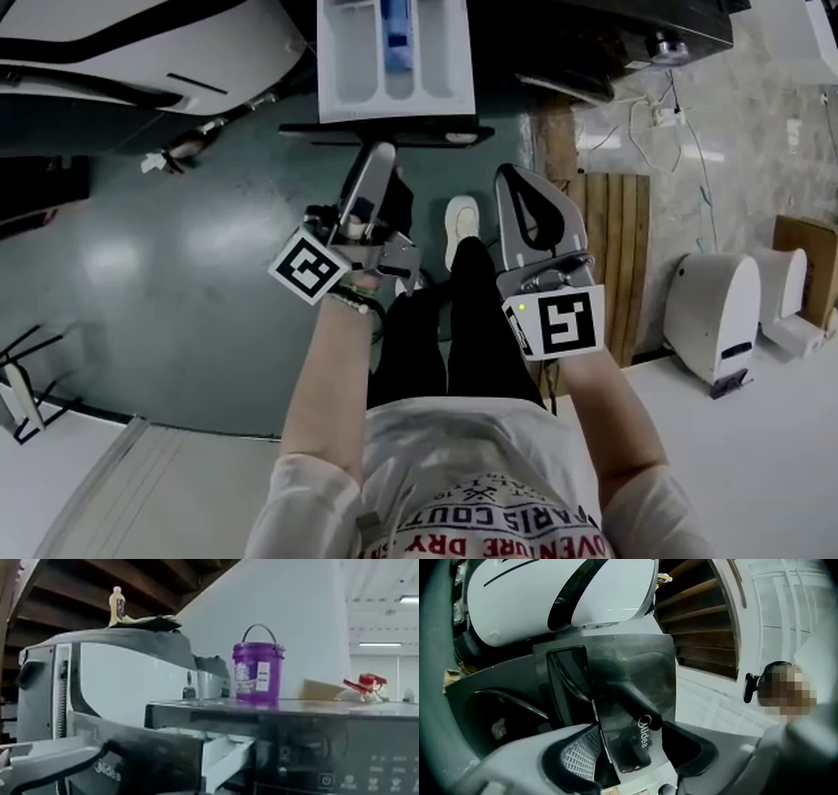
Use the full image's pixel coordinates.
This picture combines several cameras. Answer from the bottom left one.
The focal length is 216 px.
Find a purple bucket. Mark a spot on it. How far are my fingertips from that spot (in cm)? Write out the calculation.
Where the fingertips would meet: pixel (185, 788), depth: about 10.7 cm
Purple bucket: pixel (255, 672), depth: about 62.2 cm
Ahead = object depth - fingertip depth = 62.2 - 10.7 = 51.5 cm
Right of the fingertips: about 17.3 cm
Down from the fingertips: about -9.5 cm
Straight-line distance = sqrt(ahead^2 + right^2 + down^2) = sqrt(51.5^2 + 17.3^2 + (-9.5)^2) = 55.2 cm
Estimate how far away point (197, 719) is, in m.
0.31
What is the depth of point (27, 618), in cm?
119.5
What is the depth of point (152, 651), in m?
0.64
